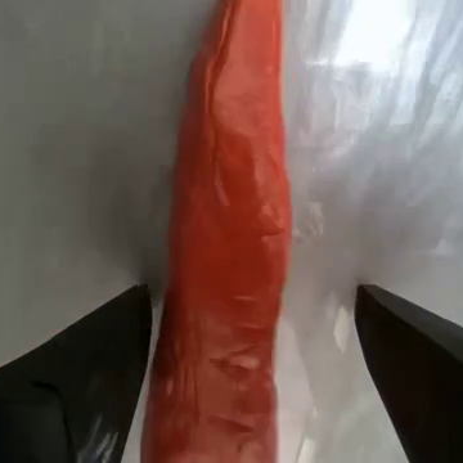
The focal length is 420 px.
left/right distance from the fingertips to the carrot
(in mm) Count right as positive.

-6

What distance separates the carrot from the camera? (in mm)

92

In the camera's picture, would you move the gripper up or down to point at the carrot?

up

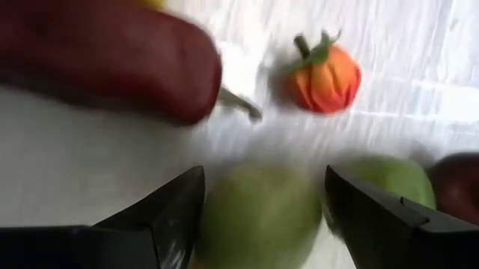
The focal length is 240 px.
left/right distance from the fingertips to the small orange fruit near (x=327, y=77)
(in mm) Count right as positive.

25

What distance separates the pale green fruit near (x=258, y=213) from the camera? (in mm)

88

In the camera's picture, would you move the gripper up or down to point at the small orange fruit near (x=327, y=77)?

up

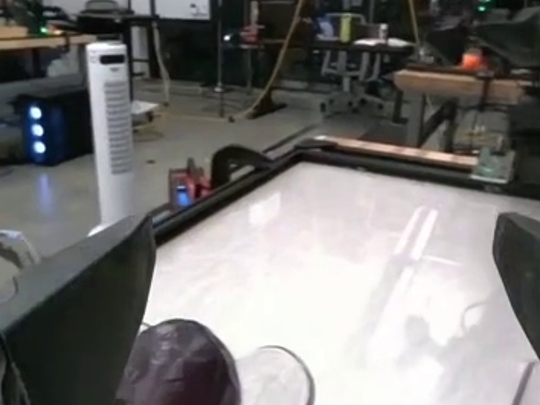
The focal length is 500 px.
left/right distance from the fingertips to the dark purple fruit near (x=180, y=370)
(in mm) Use signs: + is right.

-46

What distance separates the dark purple fruit near (x=180, y=370) from the camera? (in mm)

177

In the camera's picture, would you move the gripper up or down to point at the dark purple fruit near (x=180, y=370)?

down

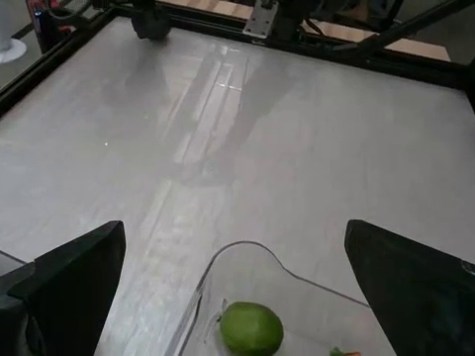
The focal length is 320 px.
left/right distance from the fingertips to the green fruit
(in mm) Use signs: + is right.

26

What distance separates the green fruit from the camera? (in mm)

252

In the camera's picture, would you move the gripper up or down to point at the green fruit?

down

